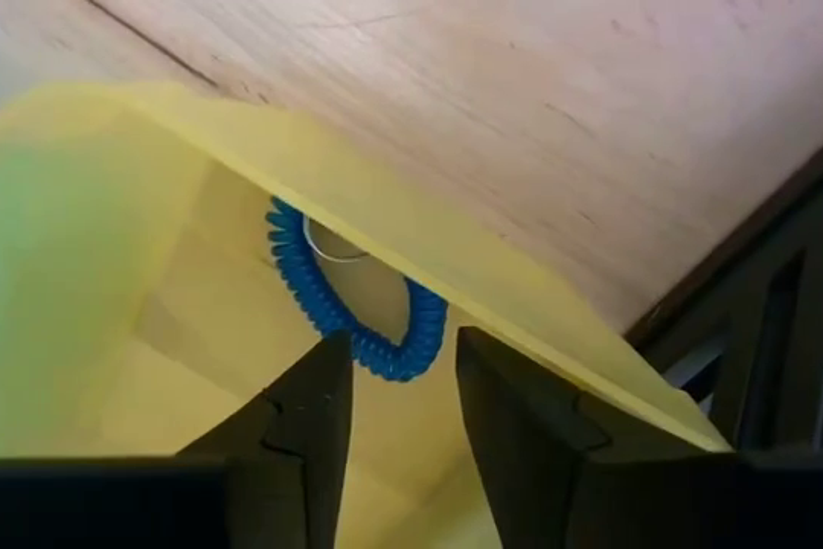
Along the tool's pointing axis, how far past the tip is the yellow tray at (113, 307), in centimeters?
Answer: 4
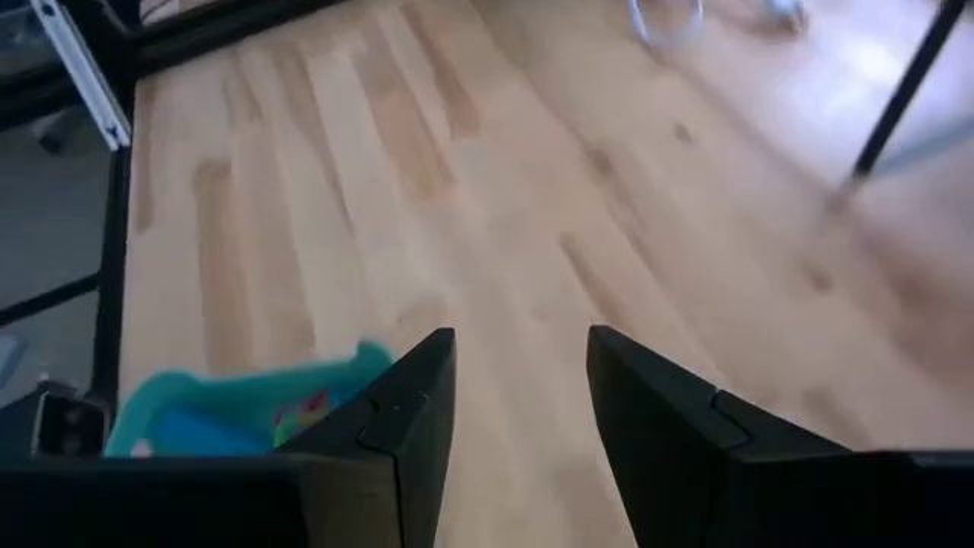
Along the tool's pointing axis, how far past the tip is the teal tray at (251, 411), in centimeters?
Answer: 15
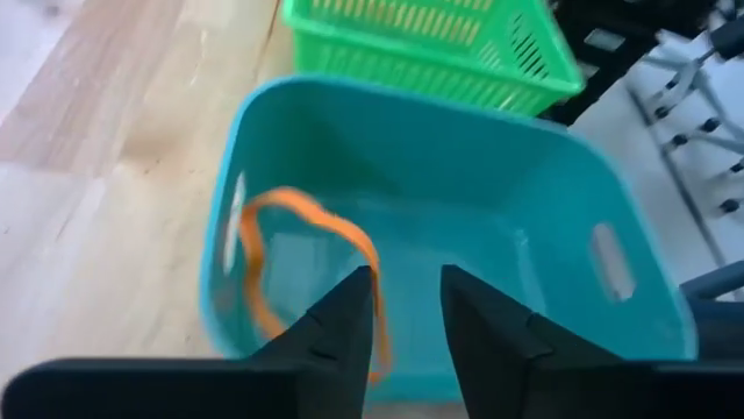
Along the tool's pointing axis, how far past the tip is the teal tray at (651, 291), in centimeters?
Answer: 2
